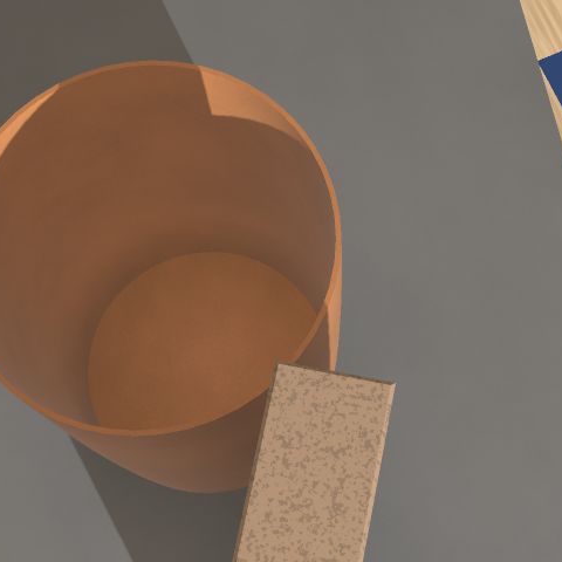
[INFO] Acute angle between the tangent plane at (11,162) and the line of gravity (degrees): 0
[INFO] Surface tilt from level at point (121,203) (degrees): 88
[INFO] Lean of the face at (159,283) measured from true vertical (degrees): 90
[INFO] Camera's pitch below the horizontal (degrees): 73
